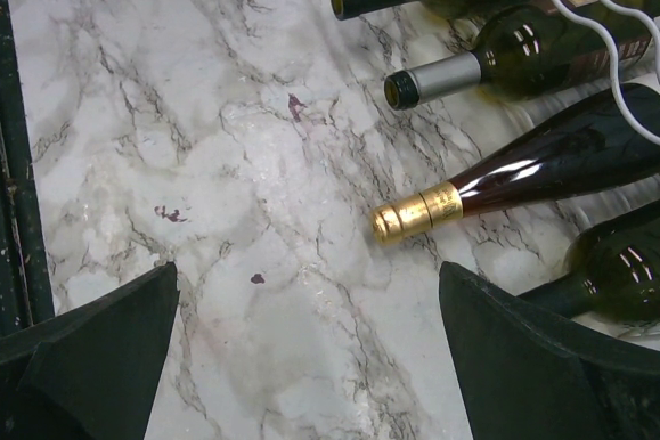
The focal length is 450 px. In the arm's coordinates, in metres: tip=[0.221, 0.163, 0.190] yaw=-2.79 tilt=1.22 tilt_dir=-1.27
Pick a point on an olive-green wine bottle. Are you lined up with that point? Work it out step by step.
Olive-green wine bottle: at (625, 265)
Where the gripper would land, going straight down: (288, 331)
Gap right in the image ≈ 0.214 m
Gap up in the image ≈ 0.033 m
Image right, in the arm's axes = (cos(yaw), sin(yaw)) = (cos(-2.79), sin(-2.79)) = (-0.939, -0.344)
Image up, in the arm's axes = (-sin(yaw), cos(yaw)) = (0.344, -0.939)
Move = gap right · image right + gap up · image up = 0.214 · (-0.939, -0.344) + 0.033 · (0.344, -0.939) = (-0.190, -0.105) m
Target = tip + move = (0.221, 0.163) + (-0.190, -0.105) = (0.031, 0.058) m
Distance to move = √((-0.190)² + (-0.105)²) = 0.217 m
Lined up (within 0.02 m)? 0.217 ≥ 0.02, so no
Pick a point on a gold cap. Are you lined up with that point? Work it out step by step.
Gold cap: at (397, 220)
Where the gripper would land, going straight down: (288, 331)
Gap right in the image ≈ 0.074 m
Gap up in the image ≈ 0.072 m
Image right, in the arm's axes = (cos(yaw), sin(yaw)) = (cos(-2.79), sin(-2.79)) = (-0.939, -0.344)
Image up, in the arm's axes = (-sin(yaw), cos(yaw)) = (0.344, -0.939)
Move = gap right · image right + gap up · image up = 0.074 · (-0.939, -0.344) + 0.072 · (0.344, -0.939) = (-0.045, -0.093) m
Target = tip + move = (0.221, 0.163) + (-0.045, -0.093) = (0.176, 0.070) m
Distance to move = √((-0.045)² + (-0.093)²) = 0.103 m
Lined up (within 0.02 m)? 0.103 ≥ 0.02, so no
